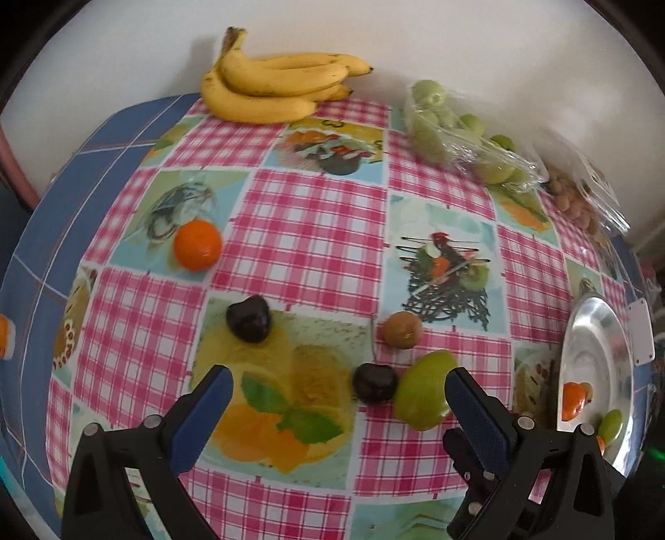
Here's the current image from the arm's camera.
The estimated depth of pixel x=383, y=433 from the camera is 5.9 in.
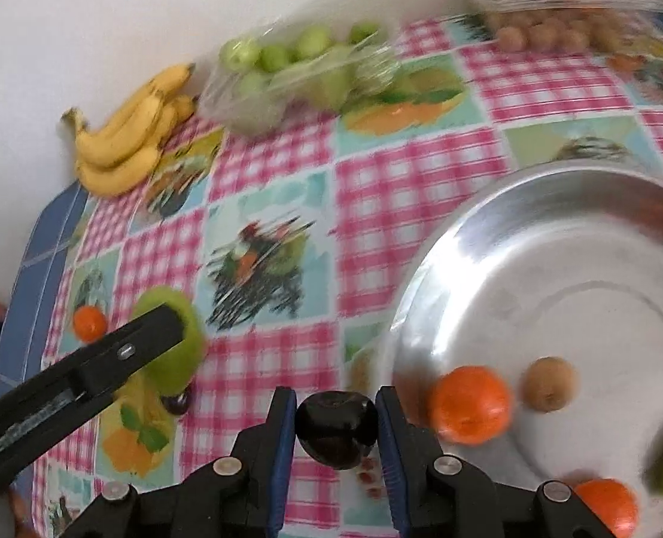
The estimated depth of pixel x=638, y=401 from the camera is 5.2 in.
